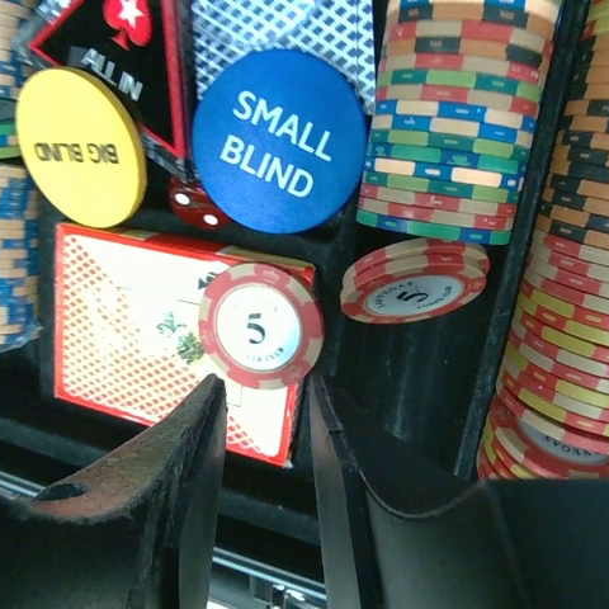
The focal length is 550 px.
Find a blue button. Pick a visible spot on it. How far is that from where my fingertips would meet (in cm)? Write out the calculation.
Where the fingertips would meet: pixel (270, 384), depth ≈ 14.9 cm
Blue button: pixel (278, 142), depth ≈ 14.8 cm
Ahead = object depth - fingertip depth = 14.8 - 14.9 = -0.1 cm
Right of the fingertips ≈ 0.2 cm
Down from the fingertips ≈ -6.5 cm
Straight-line distance = √(ahead² + right² + down²) = √((-0.1)² + 0.2² + (-6.5)²) = 6.5 cm
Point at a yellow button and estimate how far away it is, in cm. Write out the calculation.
Location: (80, 145)
Opposite edges: (37, 72), (124, 218)
Span in the image = √((124 - 37)² + (218 - 72)²) = 170 px
Actual span ≈ 4.8 cm
Depth = focal length · actual span / span in the image = 550 · 4.8 / 170 = 15.5 cm
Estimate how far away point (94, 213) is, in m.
0.174
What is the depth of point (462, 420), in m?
0.159
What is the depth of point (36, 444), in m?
0.193
